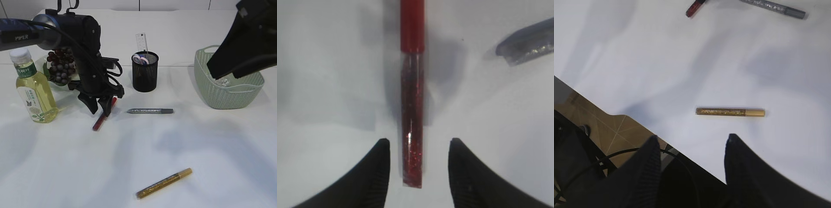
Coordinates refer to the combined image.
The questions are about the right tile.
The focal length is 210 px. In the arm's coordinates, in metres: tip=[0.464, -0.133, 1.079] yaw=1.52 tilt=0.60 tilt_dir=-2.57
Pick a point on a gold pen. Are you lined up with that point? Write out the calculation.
Gold pen: at (730, 112)
Spot straight below the gripper: (745, 116)
Offset right in the picture ≈ -0.027 m
Offset up in the picture ≈ 0.008 m
Picture right, in the arm's axes = (cos(yaw), sin(yaw)) = (cos(1.52), sin(1.52)) = (0.051, 0.999)
Picture up, in the arm's axes = (-sin(yaw), cos(yaw)) = (-0.999, 0.051)
Move = offset right × picture right + offset up × picture up = -0.027 × (0.051, 0.999) + 0.008 × (-0.999, 0.051) = (-0.009, -0.027) m
Target = tip + move = (0.464, -0.133) + (-0.009, -0.027) = (0.455, -0.160) m
Distance to move = √((-0.009)² + (-0.027)²) = 0.028 m
Lined up (within 0.02 m)? 0.028 ≥ 0.02, so no
